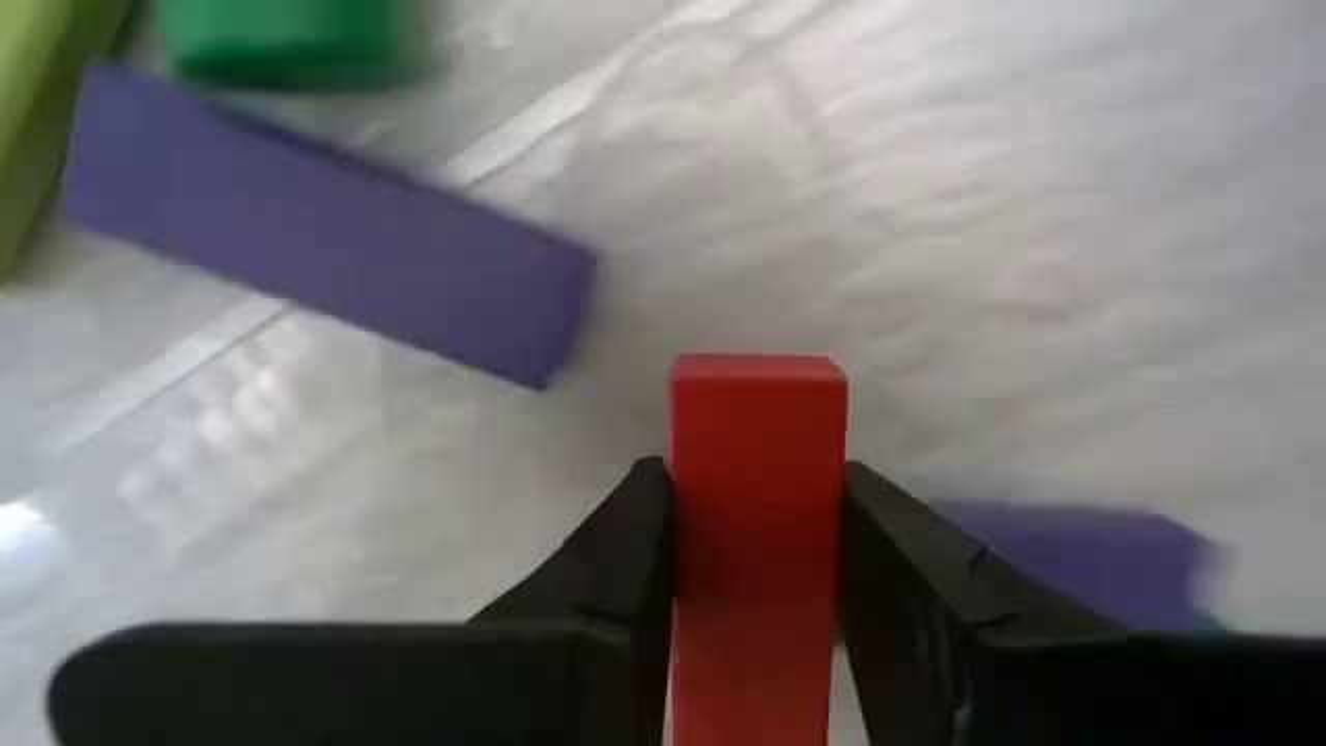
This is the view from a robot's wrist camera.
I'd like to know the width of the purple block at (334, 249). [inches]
0.9 inches
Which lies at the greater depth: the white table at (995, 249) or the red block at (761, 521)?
The white table
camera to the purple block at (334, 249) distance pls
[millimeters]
100 millimeters
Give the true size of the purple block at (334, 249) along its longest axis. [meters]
0.077 meters
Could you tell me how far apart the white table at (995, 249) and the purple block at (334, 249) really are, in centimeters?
11.1 centimeters
